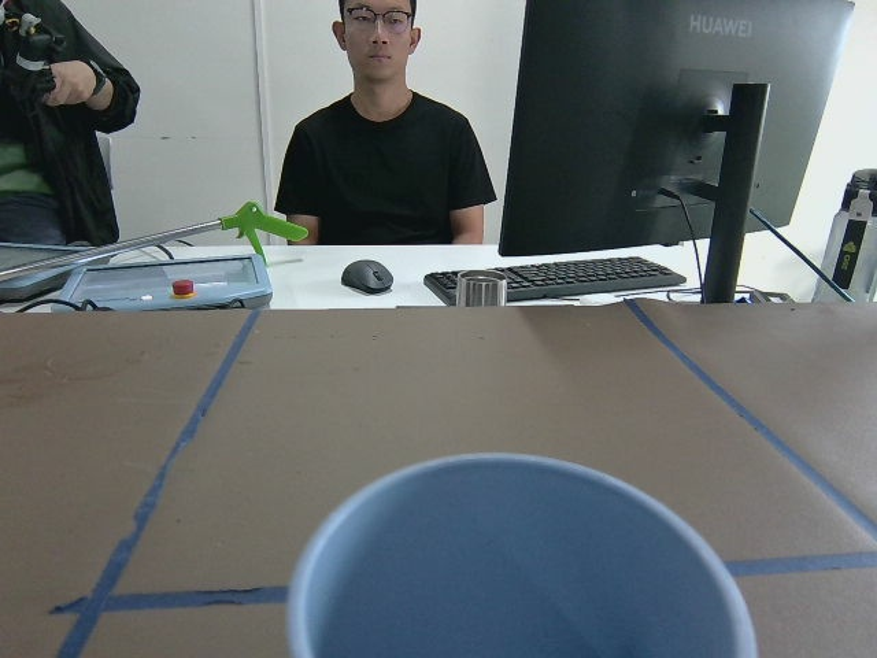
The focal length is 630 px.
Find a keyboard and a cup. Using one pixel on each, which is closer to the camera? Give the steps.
Keyboard: at (628, 273), depth ~ 111.1 cm
Cup: at (480, 287), depth ~ 71.4 cm
Depths: 71.4 < 111.1
Answer: cup
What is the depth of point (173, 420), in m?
0.445
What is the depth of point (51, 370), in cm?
51.8
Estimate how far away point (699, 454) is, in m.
0.415
